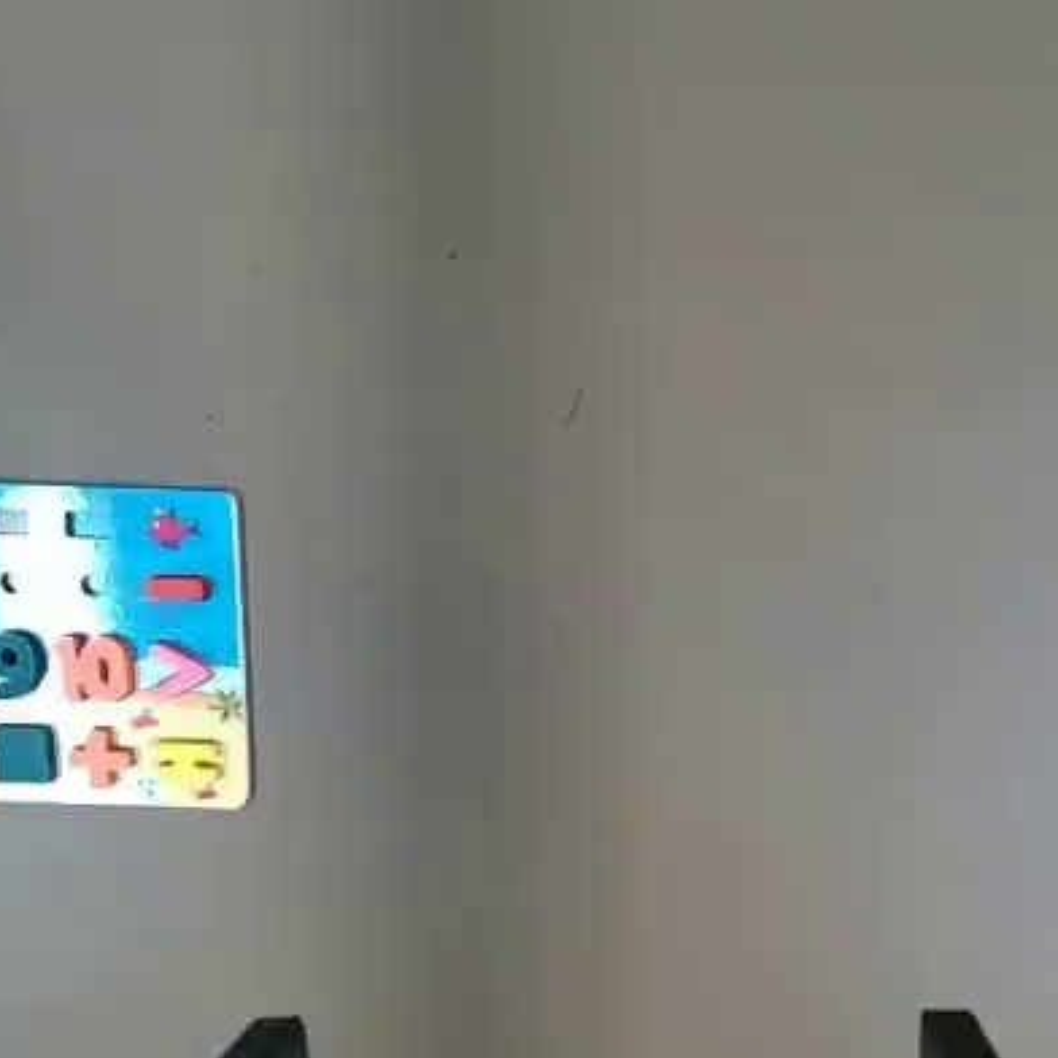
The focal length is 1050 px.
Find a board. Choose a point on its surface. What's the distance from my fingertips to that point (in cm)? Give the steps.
Where the fingertips would meet: at (623, 1018), depth ≈ 15.6 cm
Board: at (25, 641), depth ≈ 57.4 cm
Forward = object depth − fingertip depth = 57.4 − 15.6 = 41.8 cm
Right of the fingertips ≈ -35.4 cm
Down from the fingertips ≈ -6.1 cm
Total distance = √(forward² + right² + down²) = √(41.8² + (-35.4)² + (-6.1)²) = 55.1 cm
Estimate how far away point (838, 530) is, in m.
0.56
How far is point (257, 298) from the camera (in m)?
0.54
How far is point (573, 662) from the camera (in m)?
0.57
